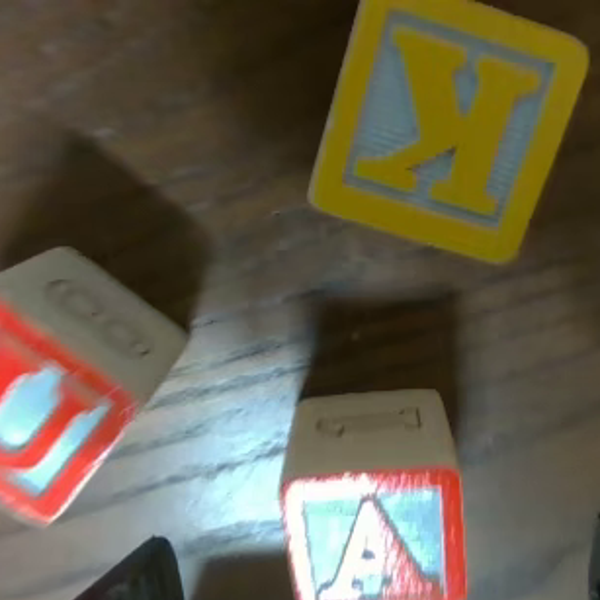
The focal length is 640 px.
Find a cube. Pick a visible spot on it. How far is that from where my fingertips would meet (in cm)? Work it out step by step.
Where the fingertips would meet: at (365, 581), depth ≈ 9.5 cm
Cube: at (370, 475), depth ≈ 10.1 cm
Forward = object depth - fingertip depth = 10.1 - 9.5 = 0.6 cm
Right of the fingertips ≈ 0.1 cm
Down from the fingertips ≈ -1.5 cm
Straight-line distance = sqrt(forward^2 + right^2 + down^2) = sqrt(0.6^2 + 0.1^2 + (-1.5)^2) = 1.6 cm
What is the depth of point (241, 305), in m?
0.122
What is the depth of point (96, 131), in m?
0.111
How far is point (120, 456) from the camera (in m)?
0.133
